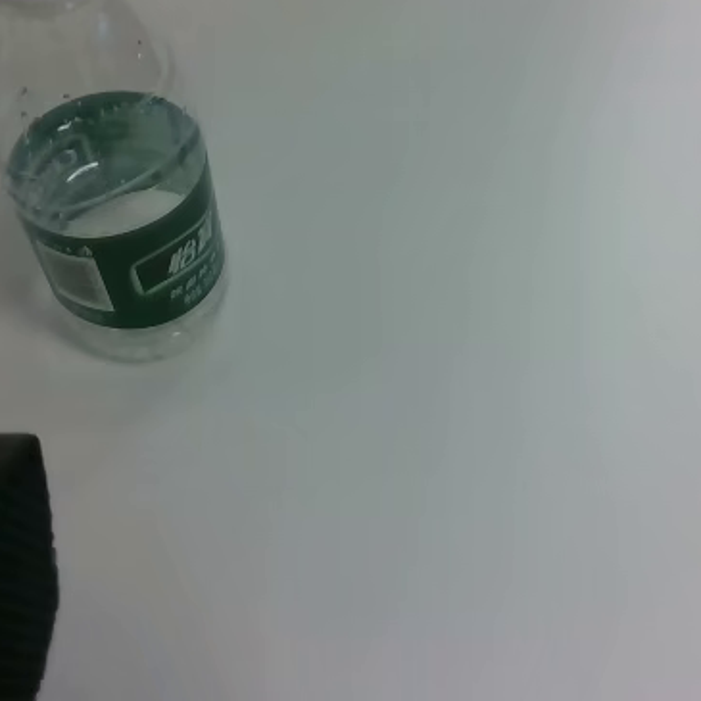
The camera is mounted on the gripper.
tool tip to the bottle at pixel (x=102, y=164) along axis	21 centimetres.
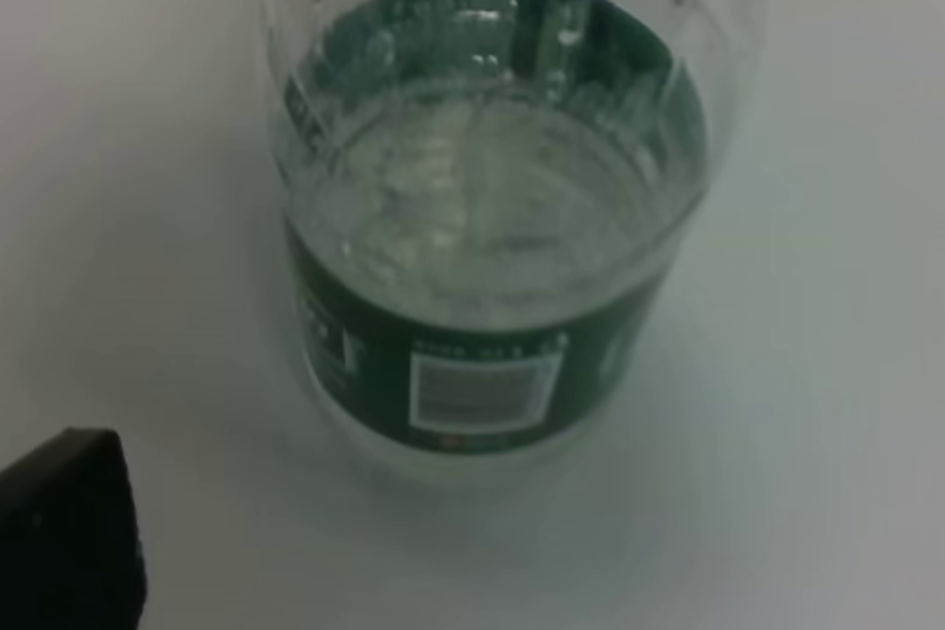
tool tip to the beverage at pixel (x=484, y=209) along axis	9 centimetres.
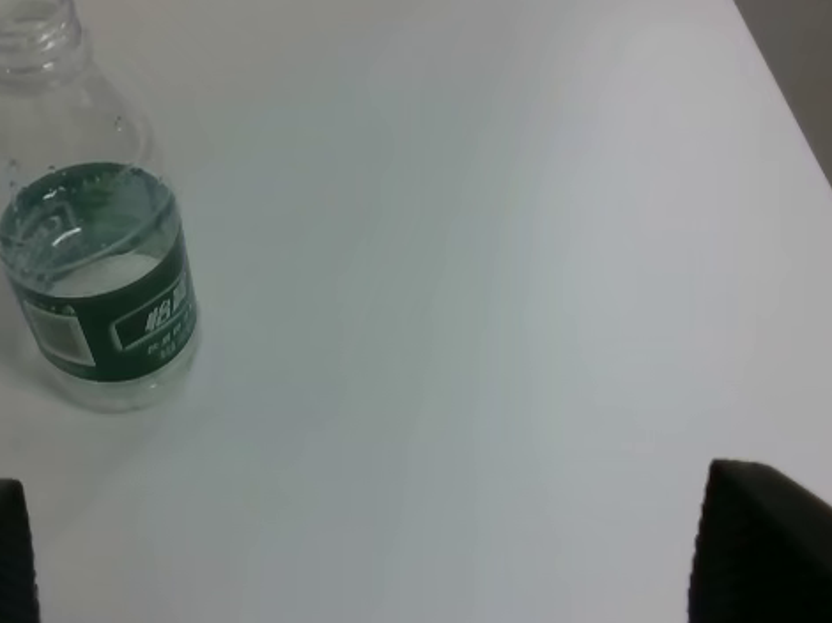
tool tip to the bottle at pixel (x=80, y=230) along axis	21 centimetres.
